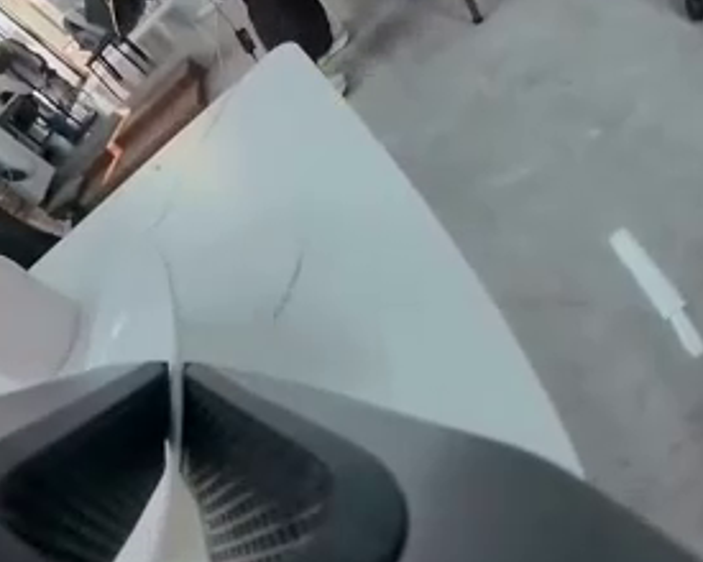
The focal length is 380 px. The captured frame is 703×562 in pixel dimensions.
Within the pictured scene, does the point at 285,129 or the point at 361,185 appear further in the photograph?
the point at 285,129

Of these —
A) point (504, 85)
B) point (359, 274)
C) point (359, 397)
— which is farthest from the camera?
point (504, 85)

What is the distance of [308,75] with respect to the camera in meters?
0.25

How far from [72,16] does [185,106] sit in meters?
1.37

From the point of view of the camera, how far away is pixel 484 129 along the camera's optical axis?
1119 mm

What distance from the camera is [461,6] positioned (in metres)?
1.35

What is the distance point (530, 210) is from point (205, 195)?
90.3cm

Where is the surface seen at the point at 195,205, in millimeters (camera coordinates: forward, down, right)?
(247, -49, -104)

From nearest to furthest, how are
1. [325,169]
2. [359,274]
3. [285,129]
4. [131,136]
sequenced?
[359,274]
[325,169]
[285,129]
[131,136]

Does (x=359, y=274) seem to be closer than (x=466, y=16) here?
Yes

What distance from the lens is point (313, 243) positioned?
182mm

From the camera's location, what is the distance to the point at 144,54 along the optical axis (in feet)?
8.90

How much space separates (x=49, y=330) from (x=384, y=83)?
4.838 feet

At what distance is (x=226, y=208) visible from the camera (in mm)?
229

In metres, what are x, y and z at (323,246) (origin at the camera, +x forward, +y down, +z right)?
(0.178, -0.015, -0.012)

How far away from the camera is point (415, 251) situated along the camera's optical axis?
155mm

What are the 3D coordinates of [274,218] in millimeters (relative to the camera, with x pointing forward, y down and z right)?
(202, -32, -39)

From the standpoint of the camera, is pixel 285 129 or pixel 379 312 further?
pixel 285 129

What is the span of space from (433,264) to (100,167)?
3.02m

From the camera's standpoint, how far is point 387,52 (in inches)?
58.42

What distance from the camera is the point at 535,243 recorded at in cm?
94.1

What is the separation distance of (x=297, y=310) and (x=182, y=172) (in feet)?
0.61

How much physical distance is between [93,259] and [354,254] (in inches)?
10.35
